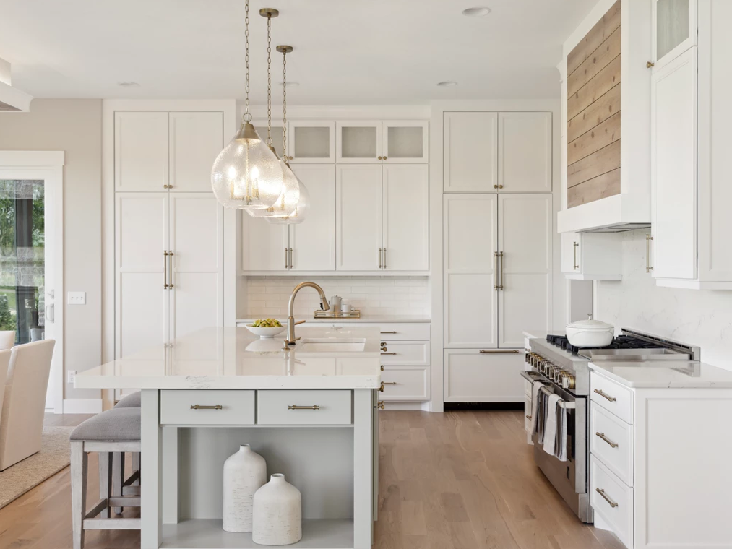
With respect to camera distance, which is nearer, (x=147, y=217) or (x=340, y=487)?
(x=340, y=487)

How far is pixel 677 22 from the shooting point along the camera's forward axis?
2723 millimetres

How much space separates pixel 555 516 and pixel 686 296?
1333 mm

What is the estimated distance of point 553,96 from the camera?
5.38 meters

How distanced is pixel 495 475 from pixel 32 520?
2568mm

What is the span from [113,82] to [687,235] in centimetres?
446

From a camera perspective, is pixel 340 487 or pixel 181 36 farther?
pixel 181 36

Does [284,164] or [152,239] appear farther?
[152,239]

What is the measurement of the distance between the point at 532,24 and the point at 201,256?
3396 millimetres

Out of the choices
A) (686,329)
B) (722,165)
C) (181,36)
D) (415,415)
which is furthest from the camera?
(415,415)

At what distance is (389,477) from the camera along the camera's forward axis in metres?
3.75

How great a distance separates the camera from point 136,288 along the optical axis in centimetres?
556

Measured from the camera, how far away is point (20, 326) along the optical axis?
5.59 m

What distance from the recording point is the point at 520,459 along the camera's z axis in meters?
4.06

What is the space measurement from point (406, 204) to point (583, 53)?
7.56 feet

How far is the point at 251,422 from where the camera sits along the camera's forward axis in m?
2.41

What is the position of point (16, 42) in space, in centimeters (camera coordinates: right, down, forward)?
(-236, -156, 417)

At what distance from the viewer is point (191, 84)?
5.06 meters

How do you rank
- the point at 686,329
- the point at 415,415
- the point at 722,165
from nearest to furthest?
the point at 722,165 < the point at 686,329 < the point at 415,415

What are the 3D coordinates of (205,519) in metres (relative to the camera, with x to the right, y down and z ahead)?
(-0.73, 1.12, 2.79)

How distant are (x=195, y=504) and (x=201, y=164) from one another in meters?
3.48

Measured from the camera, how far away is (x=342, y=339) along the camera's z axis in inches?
139

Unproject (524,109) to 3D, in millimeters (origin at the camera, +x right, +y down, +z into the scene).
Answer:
(1439, -1501, 5479)
